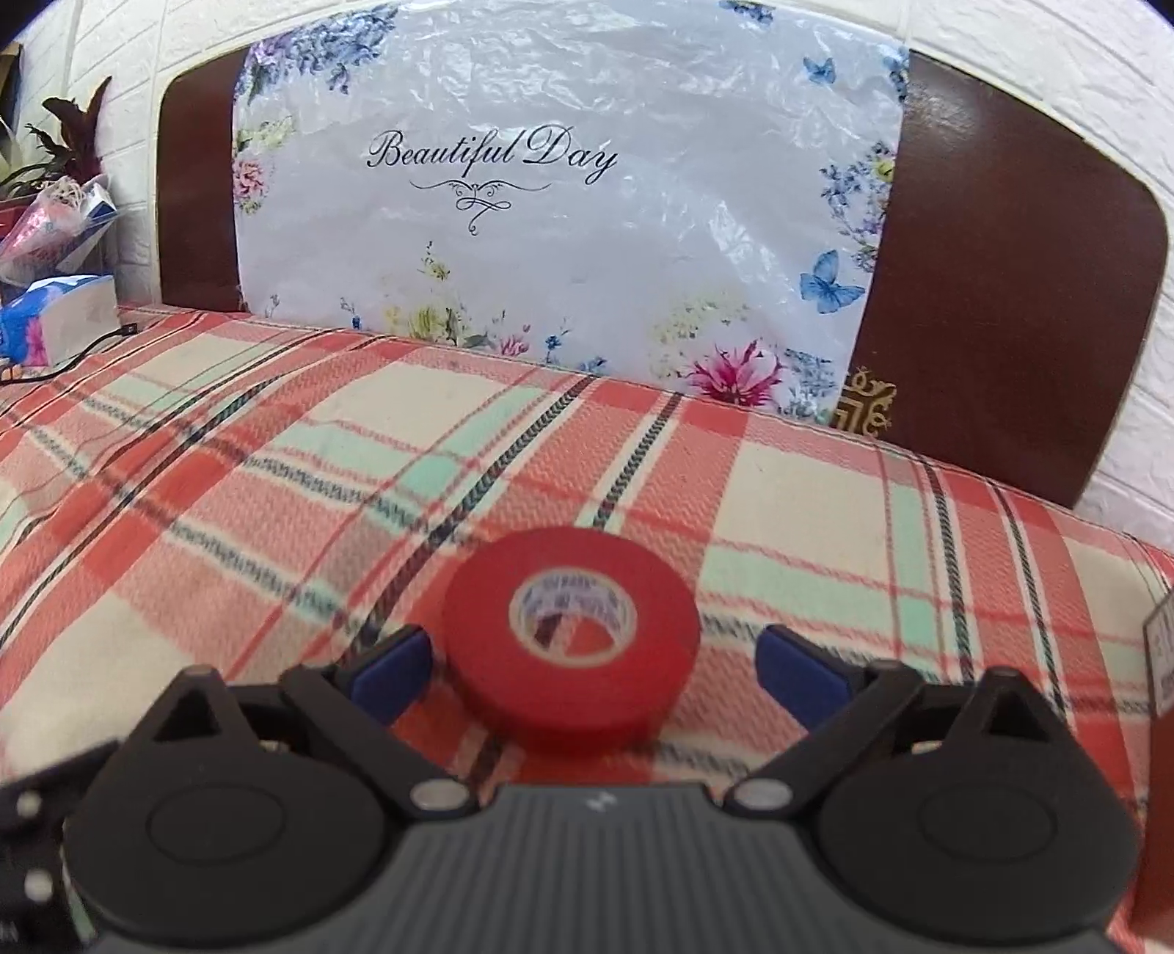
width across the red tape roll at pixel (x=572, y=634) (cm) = 6.7
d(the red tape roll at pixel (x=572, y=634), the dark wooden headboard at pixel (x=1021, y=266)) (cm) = 30.4
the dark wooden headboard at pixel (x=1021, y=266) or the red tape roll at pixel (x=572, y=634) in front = red tape roll
